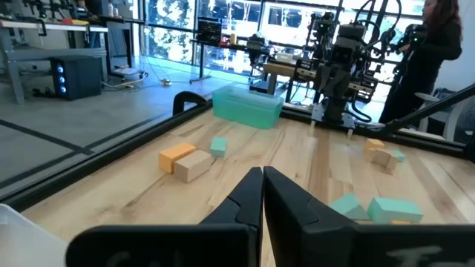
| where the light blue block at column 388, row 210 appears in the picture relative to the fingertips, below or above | below |
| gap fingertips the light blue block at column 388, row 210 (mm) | 318 |
